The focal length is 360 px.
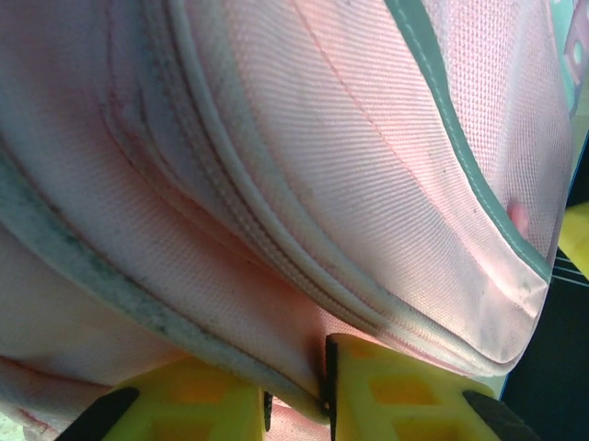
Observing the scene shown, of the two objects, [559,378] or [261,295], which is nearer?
[261,295]

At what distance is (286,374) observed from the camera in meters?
0.074

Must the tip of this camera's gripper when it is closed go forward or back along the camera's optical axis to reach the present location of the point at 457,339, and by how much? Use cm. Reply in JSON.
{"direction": "forward", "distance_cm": 2.4}

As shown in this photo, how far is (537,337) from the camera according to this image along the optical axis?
69.3 centimetres

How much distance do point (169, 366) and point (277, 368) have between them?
0.071ft

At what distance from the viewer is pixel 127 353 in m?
0.078

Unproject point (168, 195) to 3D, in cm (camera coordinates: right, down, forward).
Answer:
(-2.3, -0.5, 6.7)

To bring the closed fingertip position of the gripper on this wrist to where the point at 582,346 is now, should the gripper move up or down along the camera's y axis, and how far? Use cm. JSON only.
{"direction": "down", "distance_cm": 19.7}

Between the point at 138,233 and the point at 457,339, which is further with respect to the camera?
the point at 457,339

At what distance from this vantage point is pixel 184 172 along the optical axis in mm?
64

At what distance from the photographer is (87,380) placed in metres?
0.081

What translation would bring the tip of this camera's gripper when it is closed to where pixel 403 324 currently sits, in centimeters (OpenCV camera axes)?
(2.8, -0.6, 0.3)

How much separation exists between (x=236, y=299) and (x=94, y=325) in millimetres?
31

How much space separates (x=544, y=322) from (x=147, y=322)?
0.832 m

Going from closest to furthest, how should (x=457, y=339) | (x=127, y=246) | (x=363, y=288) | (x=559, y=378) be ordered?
(x=127, y=246)
(x=363, y=288)
(x=457, y=339)
(x=559, y=378)

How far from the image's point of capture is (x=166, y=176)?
2.57 inches

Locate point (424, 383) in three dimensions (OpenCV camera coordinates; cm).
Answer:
(2.4, 3.0, 6.6)

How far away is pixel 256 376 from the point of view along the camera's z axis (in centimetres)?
6.9

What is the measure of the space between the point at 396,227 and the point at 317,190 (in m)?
0.028

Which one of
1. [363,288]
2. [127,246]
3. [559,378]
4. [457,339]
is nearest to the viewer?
[127,246]

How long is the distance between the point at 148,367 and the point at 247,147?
0.178 ft

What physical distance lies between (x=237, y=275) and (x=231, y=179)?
0.020 metres

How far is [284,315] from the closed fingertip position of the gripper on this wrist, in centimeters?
2.0

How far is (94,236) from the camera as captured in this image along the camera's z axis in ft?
0.200

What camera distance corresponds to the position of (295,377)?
7.6 centimetres

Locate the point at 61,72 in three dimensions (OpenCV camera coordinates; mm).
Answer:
(-40, -25, 60)

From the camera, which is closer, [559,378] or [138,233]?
[138,233]
